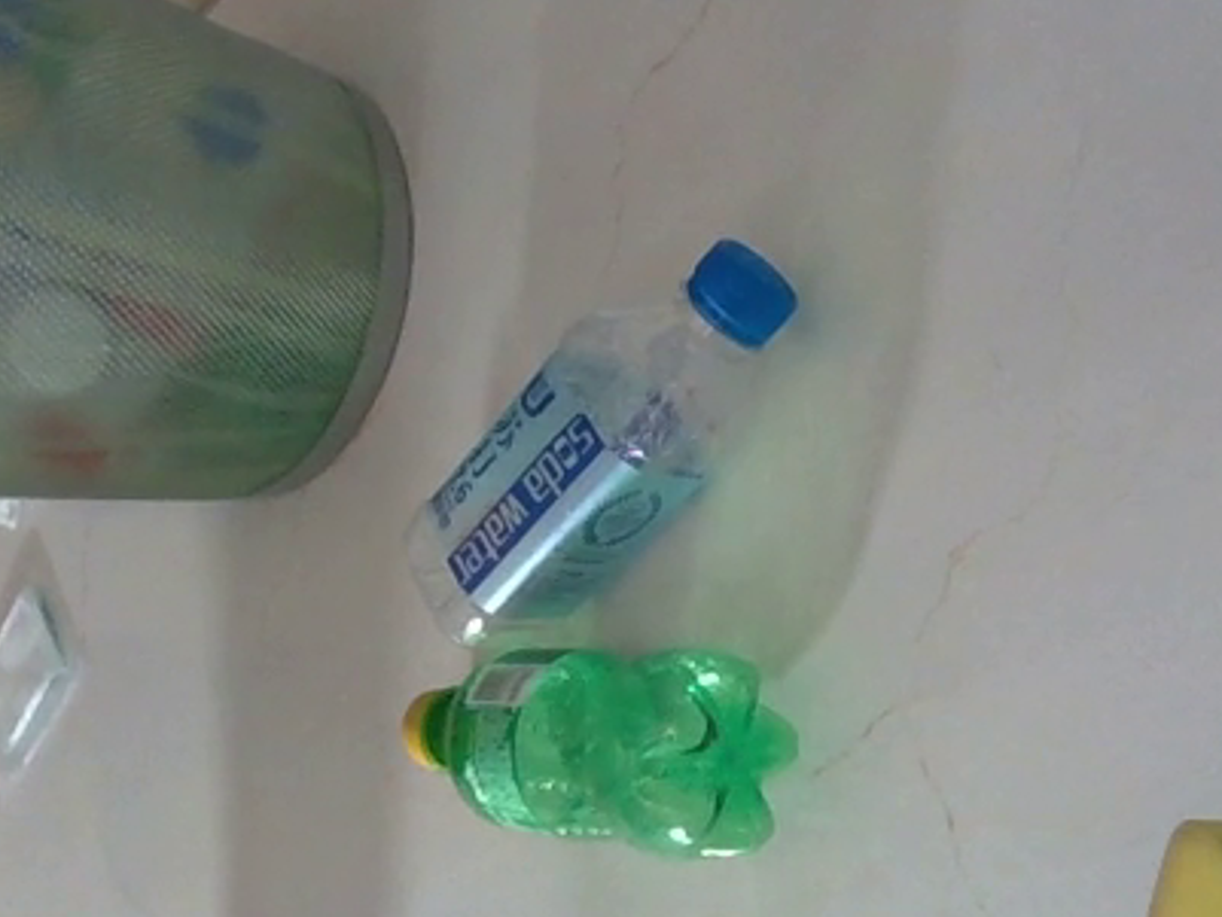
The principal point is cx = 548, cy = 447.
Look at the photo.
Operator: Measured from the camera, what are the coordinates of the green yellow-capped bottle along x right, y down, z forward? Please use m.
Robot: (0.020, 0.089, 0.350)
